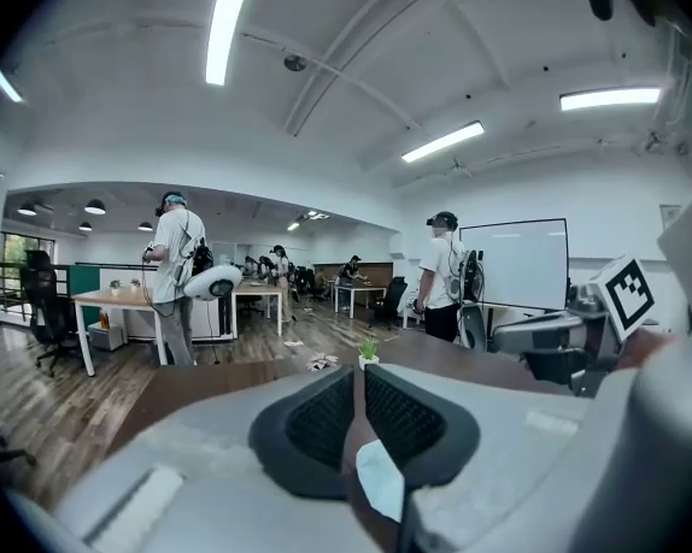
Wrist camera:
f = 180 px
(1) Is the spot at pixel [345, 228] farther from the camera than the spot at pixel [387, 165], or is it the other way around?
Solution: the spot at pixel [345, 228]
(2) Of the spot at pixel [457, 148] and the spot at pixel [381, 228], which is a longer way from the camera?
Solution: the spot at pixel [381, 228]
(3) Could you work out the distance between the spot at pixel [381, 228] and the spot at pixel [502, 229] in metres?
Solution: 2.55 meters
(4) Checking: how far is the spot at pixel [423, 210] from my camera right now in metres?
Solution: 3.49 meters
(5) Compute the depth difference, the spot at pixel [316, 106] minus the spot at pixel [502, 229]. (Unit: metres)
Solution: 0.48 meters
(6) How far is the spot at pixel [423, 210] located from the spot at pixel [457, 148] in metres?
Solution: 1.42 meters
